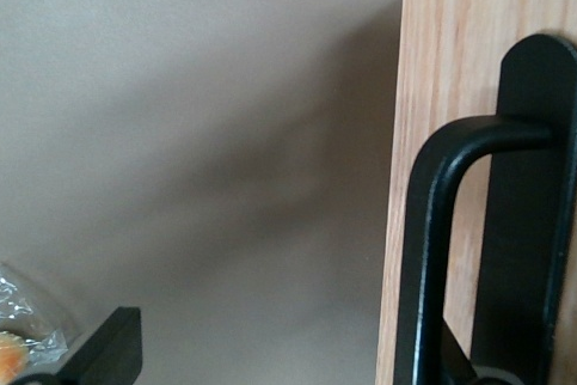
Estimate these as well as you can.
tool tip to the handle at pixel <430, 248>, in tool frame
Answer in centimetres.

4.2 centimetres right; 3.5 centimetres up; 4.6 centimetres back

